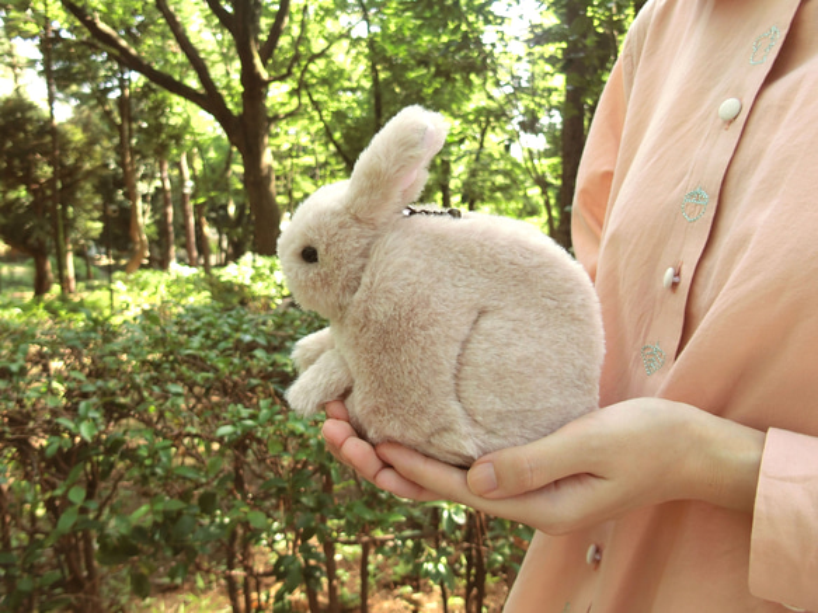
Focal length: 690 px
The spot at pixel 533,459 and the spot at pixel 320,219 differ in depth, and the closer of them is the spot at pixel 533,459.
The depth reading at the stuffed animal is 30.0 centimeters.
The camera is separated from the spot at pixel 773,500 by 26.2 centimeters.
